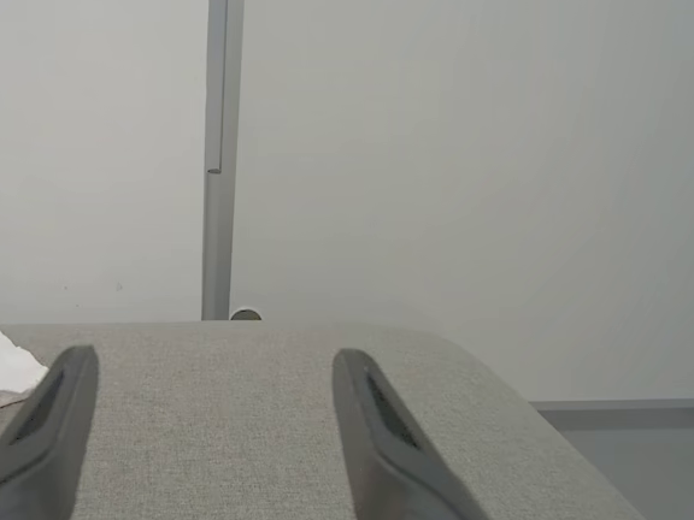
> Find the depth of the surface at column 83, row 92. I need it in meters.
0.579 meters
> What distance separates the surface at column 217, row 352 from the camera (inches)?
17.7 inches
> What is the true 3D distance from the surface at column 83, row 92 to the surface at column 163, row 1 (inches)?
4.9 inches
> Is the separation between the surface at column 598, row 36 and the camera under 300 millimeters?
no
